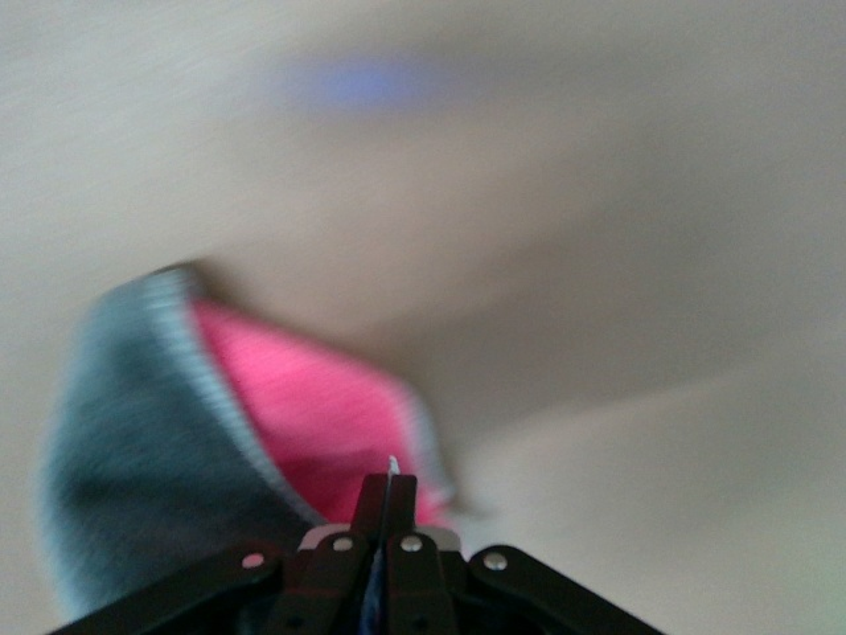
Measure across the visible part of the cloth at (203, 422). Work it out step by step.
Real size ~ 12.1 cm
Opposite edges: (43, 464), (388, 374)
Apparent size = sqrt((388 - 43)**2 + (464 - 374)**2) = 357 px
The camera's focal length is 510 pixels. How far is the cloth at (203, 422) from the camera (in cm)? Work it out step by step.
Depth = focal length * real size / apparent size = 510 * 12.1 / 357 = 17.3 cm
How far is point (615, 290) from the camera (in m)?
0.176
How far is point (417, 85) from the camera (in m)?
0.142
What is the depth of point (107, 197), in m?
0.149
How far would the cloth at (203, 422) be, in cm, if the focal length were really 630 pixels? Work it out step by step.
Depth = focal length * real size / apparent size = 630 * 12.1 / 357 = 21.4 cm
